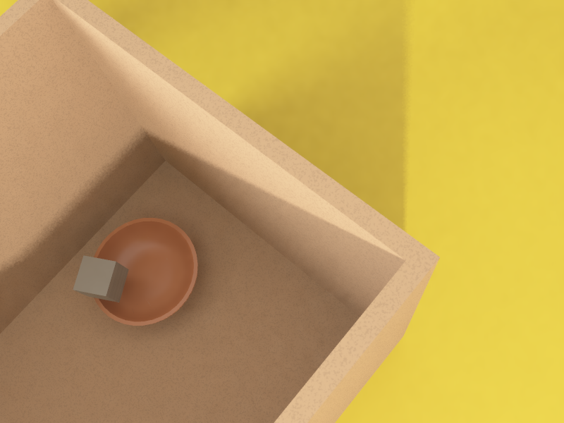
**Question:** Roughly how far is the cube seen at (101, 278) from the bowl seen at (150, 270) in the actual scene?
**Answer:** 5 cm.

**Question:** In this picture, how far from the camera is point (128, 201)?
**Answer:** 52 cm.

**Question:** At what distance from the camera does point (28, 271) appear?
**Answer:** 47 cm.

**Question:** What distance separates point (312, 39) from the camera?
**Answer:** 56 cm.

